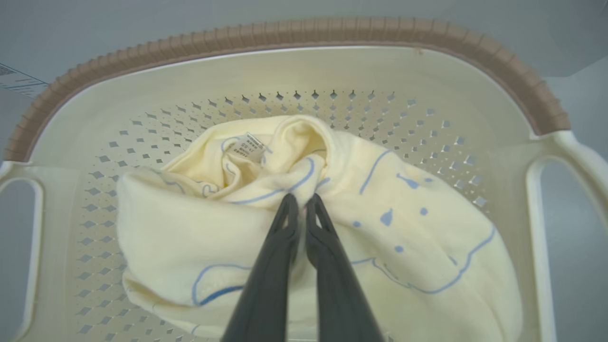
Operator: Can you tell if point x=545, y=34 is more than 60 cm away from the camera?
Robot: nope
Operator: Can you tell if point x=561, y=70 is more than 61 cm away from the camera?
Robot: nope
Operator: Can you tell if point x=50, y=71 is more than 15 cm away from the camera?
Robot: yep
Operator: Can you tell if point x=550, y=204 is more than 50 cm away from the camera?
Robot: nope
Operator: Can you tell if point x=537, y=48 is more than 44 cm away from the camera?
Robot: nope
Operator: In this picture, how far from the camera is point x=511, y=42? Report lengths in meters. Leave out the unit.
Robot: 0.263
